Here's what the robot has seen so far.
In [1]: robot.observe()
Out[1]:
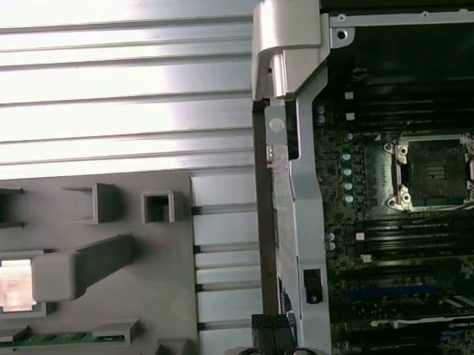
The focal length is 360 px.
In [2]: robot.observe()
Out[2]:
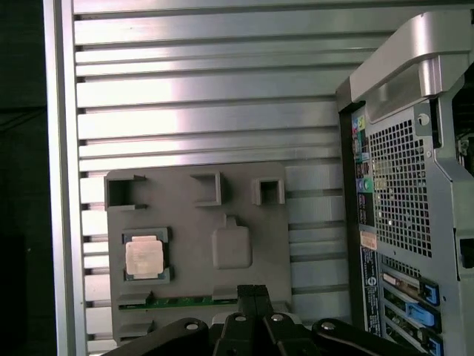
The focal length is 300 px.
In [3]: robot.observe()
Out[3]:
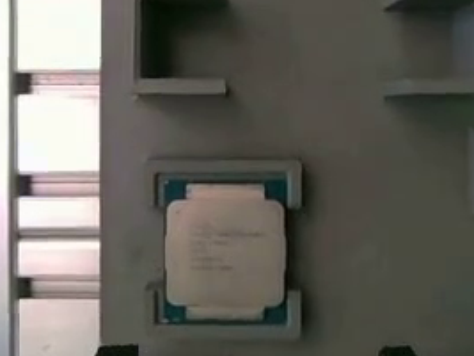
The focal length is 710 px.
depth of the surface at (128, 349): 152 mm
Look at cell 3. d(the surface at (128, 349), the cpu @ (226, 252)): 108 mm
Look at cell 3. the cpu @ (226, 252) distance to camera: 258 mm
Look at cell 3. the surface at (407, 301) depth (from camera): 278 mm
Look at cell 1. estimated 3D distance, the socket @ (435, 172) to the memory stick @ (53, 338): 409 mm
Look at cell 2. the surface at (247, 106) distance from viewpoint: 369 mm
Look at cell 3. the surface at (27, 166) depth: 275 mm
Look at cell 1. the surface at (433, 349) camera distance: 339 mm
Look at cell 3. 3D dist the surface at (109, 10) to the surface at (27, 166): 69 mm
